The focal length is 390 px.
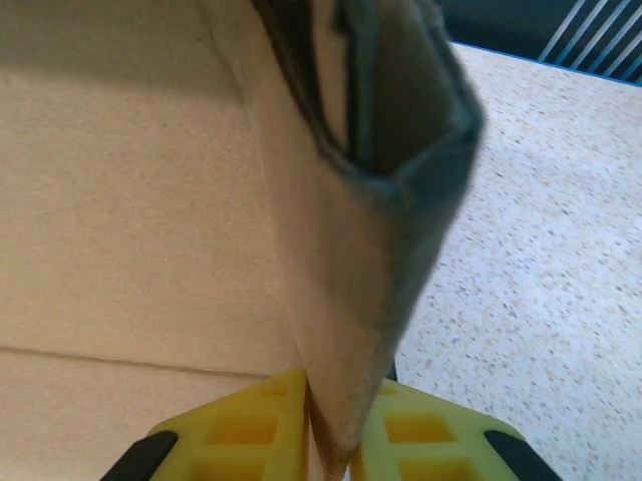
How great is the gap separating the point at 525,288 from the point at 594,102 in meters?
0.234

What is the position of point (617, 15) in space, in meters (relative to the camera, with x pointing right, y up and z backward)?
(0.277, 0.216, -0.367)

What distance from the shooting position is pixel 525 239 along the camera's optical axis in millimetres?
286

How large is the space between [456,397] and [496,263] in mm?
99

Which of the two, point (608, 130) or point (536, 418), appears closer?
point (536, 418)

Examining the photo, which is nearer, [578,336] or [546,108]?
[578,336]

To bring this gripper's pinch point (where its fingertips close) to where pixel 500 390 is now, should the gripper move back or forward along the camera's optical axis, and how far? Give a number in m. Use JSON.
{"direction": "forward", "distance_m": 0.139}

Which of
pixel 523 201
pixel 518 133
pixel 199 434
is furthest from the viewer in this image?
pixel 518 133

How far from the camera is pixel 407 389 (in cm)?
7.9

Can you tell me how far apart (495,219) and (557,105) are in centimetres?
16.2

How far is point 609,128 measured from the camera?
0.360 m

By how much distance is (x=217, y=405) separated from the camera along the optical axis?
72 mm

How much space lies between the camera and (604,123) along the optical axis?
1.189ft

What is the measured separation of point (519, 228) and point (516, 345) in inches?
3.56

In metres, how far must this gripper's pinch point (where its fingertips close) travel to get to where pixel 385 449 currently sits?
0.035

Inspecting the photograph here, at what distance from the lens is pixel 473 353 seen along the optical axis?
24.1 cm

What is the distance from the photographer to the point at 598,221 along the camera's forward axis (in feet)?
0.999

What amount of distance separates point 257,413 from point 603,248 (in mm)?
317

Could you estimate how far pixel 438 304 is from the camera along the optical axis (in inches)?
9.96

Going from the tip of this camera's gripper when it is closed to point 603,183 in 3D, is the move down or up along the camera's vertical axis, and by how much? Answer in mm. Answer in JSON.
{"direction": "up", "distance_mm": 85}

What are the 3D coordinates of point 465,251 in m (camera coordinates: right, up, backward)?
(0.101, -0.005, -0.275)

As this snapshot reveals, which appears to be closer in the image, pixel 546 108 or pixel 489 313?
pixel 489 313

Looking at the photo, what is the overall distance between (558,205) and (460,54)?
7.13 inches

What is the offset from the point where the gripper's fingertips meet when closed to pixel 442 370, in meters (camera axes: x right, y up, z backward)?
(0.070, -0.040, -0.140)

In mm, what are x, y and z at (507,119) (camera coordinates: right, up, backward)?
(164, 111, -347)

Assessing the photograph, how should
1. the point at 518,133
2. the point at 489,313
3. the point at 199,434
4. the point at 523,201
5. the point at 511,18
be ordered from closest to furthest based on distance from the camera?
the point at 199,434 → the point at 489,313 → the point at 523,201 → the point at 518,133 → the point at 511,18

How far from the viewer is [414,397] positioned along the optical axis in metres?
0.075
